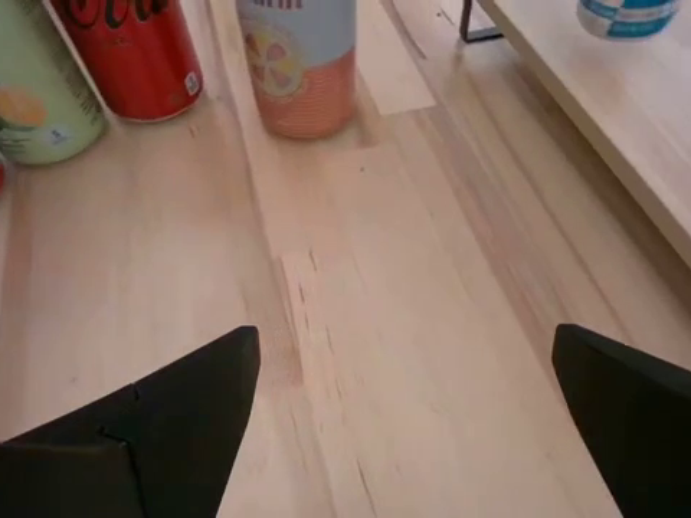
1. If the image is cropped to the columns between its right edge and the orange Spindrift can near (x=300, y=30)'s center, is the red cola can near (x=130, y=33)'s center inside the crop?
No
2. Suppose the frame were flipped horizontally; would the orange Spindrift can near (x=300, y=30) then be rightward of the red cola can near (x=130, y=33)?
No
